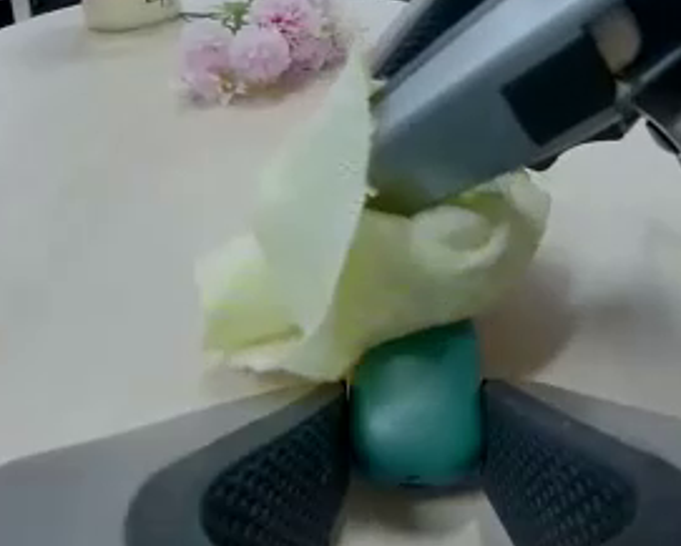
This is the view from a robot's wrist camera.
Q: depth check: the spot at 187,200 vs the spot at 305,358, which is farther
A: The spot at 187,200.
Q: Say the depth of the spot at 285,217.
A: 91 mm.
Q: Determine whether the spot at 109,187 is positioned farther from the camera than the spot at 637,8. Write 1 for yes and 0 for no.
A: 1
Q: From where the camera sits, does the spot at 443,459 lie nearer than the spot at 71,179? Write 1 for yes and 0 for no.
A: 1
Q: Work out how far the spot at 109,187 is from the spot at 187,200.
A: 46 mm.
